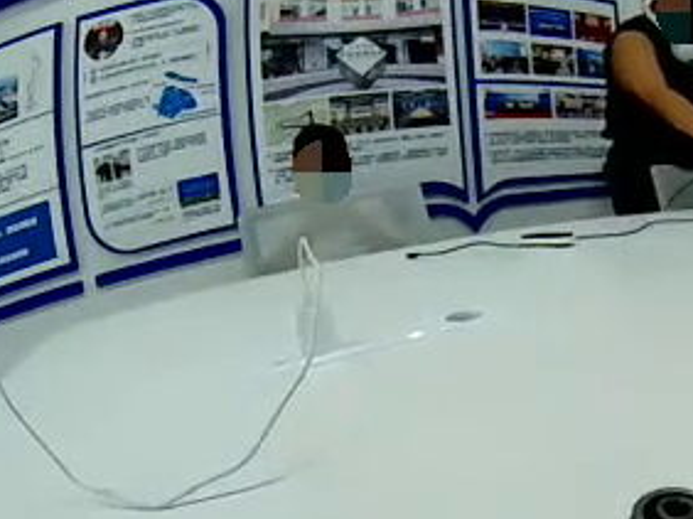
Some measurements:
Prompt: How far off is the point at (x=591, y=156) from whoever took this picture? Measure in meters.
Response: It's roughly 2.57 m from the lens.

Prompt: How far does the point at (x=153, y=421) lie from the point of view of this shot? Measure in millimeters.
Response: It's roughly 450 mm from the lens.

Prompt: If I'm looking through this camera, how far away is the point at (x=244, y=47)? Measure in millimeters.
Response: I'd say 2107 mm.

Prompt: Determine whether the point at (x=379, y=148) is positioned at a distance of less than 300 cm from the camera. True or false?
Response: true

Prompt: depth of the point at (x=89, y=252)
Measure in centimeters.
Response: I'd say 208 cm.

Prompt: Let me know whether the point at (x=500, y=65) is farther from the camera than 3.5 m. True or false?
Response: false

